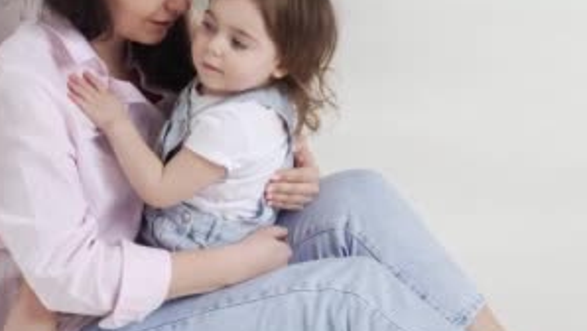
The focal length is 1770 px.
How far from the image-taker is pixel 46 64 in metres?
2.29

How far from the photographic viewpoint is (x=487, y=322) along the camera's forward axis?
97.2 inches

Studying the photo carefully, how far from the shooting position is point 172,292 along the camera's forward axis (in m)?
2.28

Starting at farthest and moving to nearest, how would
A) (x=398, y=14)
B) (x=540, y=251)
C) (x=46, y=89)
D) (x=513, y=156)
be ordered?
(x=398, y=14)
(x=513, y=156)
(x=540, y=251)
(x=46, y=89)

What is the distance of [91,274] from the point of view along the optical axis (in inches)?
86.9

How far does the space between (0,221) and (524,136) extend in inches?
78.8

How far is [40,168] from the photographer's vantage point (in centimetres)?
222

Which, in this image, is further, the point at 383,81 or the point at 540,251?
the point at 383,81

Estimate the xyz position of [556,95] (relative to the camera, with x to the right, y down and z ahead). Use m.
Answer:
(0.65, -0.17, 4.34)

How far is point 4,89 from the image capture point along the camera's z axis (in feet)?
7.33

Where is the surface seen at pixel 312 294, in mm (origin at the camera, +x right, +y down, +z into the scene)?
(24, 165, 2262)

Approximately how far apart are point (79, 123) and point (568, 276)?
115cm

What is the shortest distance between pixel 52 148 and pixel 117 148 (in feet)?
0.29

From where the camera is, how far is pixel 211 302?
2.30 meters

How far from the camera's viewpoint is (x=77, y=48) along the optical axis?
235 centimetres

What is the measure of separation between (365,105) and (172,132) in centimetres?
186

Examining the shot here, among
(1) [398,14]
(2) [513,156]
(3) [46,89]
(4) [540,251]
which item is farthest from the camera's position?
(1) [398,14]

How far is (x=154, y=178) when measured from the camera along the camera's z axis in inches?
89.9

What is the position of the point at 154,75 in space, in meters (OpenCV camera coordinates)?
(-0.20, -0.13, 2.52)

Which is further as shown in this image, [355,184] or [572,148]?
[572,148]

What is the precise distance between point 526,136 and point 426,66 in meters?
0.61

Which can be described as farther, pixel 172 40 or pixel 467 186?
pixel 467 186

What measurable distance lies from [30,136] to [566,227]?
4.75 ft
